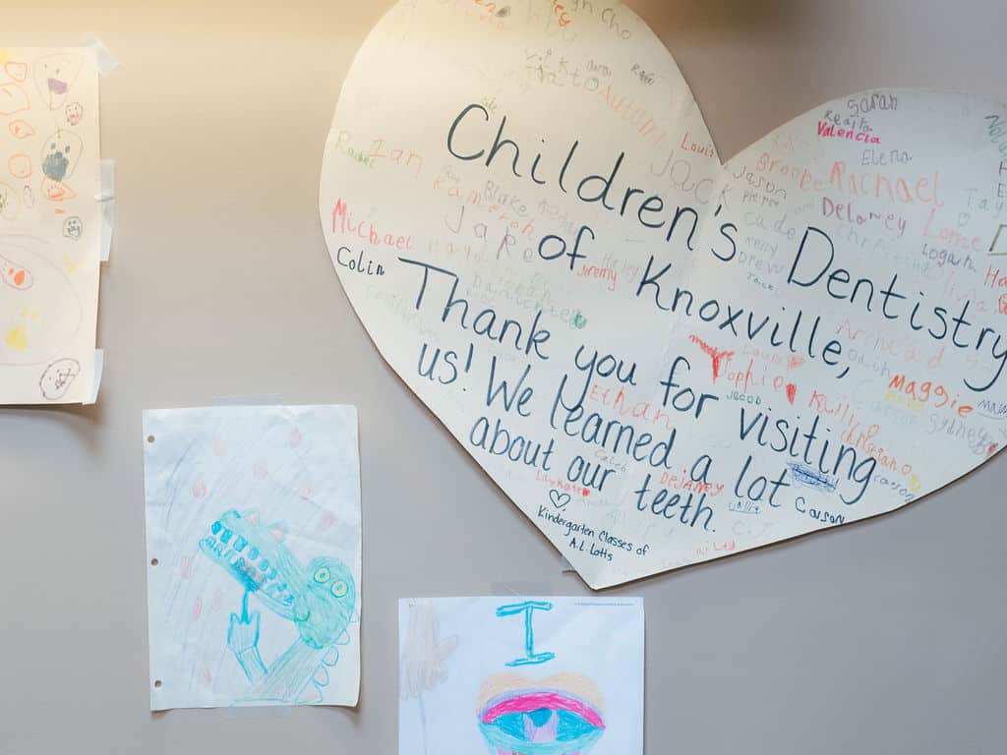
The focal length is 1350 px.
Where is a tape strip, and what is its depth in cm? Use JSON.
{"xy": [107, 204], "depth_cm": 124.8}
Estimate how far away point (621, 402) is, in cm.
126.9
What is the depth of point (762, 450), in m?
1.27
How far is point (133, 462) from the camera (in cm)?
126.1
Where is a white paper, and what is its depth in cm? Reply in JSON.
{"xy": [252, 556], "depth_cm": 126.4}
